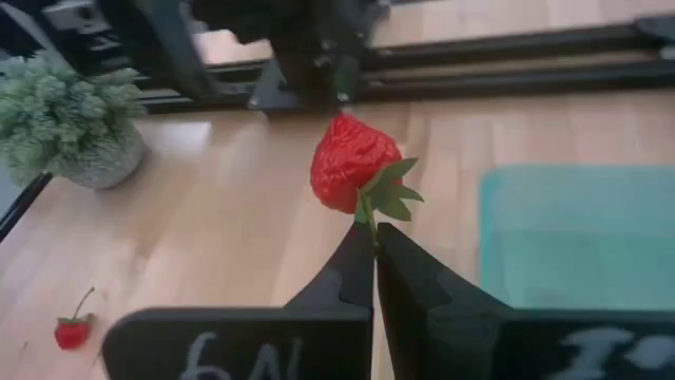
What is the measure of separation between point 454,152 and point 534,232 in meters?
0.098

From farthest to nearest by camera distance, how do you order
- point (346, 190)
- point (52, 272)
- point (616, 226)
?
point (52, 272) > point (616, 226) > point (346, 190)

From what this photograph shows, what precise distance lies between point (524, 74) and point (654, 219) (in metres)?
0.164

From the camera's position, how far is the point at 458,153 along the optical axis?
0.312 m

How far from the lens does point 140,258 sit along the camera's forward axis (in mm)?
338

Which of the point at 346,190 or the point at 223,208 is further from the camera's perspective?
the point at 223,208

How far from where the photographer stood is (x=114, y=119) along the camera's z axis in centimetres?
34.5

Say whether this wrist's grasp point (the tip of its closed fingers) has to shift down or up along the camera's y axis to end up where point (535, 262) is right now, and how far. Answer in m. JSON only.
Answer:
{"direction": "down", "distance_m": 0.033}

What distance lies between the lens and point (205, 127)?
433 mm

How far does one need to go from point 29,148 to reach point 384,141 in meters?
0.363

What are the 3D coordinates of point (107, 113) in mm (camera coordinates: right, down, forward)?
(-227, -76, 336)

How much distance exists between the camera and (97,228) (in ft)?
1.239

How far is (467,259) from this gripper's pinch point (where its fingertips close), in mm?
175

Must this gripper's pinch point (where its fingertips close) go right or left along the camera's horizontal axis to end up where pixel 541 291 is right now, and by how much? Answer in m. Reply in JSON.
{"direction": "right", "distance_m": 0.129}

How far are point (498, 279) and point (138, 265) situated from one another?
32.3cm

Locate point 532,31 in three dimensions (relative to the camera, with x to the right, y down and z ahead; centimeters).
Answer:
(21.7, -17.5, 37.5)

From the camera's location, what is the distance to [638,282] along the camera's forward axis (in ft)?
0.719

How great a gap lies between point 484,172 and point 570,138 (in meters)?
0.078

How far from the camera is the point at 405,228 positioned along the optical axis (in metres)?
0.284

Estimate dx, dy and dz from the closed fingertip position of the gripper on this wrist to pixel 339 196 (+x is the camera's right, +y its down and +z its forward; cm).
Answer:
(-1.0, -1.6, 0.1)

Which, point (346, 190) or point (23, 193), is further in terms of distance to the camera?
point (23, 193)

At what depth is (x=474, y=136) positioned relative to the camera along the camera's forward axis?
0.319 m

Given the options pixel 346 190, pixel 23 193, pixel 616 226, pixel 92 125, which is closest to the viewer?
pixel 346 190

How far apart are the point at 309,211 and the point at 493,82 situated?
0.218 meters

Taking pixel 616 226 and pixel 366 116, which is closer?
pixel 616 226

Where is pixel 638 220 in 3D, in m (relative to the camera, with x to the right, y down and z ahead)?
(0.214, 0.021, 0.239)

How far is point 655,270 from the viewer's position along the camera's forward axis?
22.0cm
